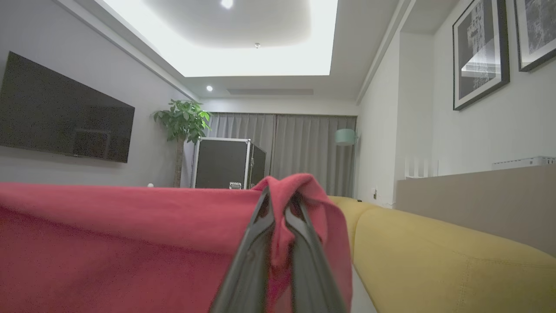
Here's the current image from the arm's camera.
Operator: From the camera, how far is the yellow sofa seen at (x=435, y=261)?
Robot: 0.54 meters
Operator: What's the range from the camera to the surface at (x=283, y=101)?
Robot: 3.82 meters
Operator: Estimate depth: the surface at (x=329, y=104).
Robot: 3.67 meters
